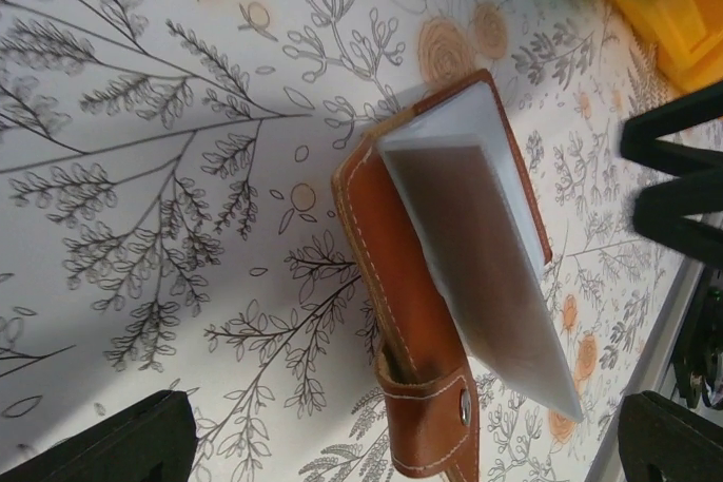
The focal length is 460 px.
Facing the lens head-on, would the orange bin seen at <715, 36> be off to your right or left? Left
If a hook dragged the orange bin seen at <715, 36> horizontally until it lined up with the picture's centre, would it move right or left? Left
